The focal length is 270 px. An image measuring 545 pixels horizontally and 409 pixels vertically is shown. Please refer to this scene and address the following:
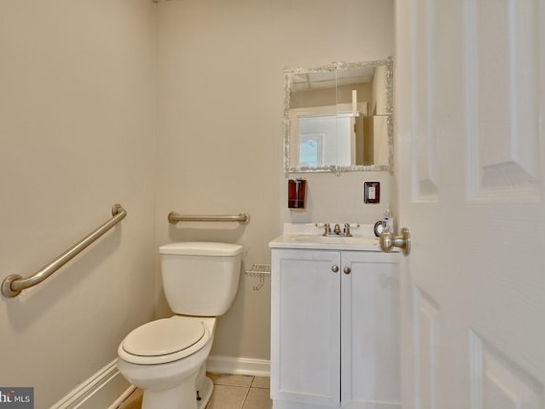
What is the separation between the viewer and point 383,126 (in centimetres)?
165

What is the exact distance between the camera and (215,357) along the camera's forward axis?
1781 millimetres

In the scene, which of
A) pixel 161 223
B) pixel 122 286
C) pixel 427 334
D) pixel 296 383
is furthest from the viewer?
pixel 161 223

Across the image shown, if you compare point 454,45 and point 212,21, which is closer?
point 454,45

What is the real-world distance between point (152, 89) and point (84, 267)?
1.23 metres

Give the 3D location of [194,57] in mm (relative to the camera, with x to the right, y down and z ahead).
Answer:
(-526, -994, 1855)

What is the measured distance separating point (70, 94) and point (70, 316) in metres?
1.03

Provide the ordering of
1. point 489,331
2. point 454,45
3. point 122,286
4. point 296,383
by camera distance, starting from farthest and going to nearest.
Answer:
point 122,286
point 296,383
point 454,45
point 489,331

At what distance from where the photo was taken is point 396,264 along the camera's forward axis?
4.01 feet

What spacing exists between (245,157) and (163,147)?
596 millimetres

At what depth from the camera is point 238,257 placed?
64.9 inches

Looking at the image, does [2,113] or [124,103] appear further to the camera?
[124,103]

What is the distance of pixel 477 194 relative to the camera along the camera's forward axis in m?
0.37

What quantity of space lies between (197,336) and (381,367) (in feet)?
2.75

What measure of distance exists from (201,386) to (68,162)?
136cm

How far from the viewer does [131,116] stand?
5.50ft

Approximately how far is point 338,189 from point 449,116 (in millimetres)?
1250

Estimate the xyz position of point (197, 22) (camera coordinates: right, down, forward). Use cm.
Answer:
(-50, -123, 185)

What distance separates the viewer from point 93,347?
4.51 ft

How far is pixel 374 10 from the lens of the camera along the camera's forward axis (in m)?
1.64

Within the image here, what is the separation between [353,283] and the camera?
125 cm

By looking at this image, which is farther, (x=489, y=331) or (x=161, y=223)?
(x=161, y=223)

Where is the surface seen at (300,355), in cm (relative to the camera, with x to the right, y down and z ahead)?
(13, 72, 129)
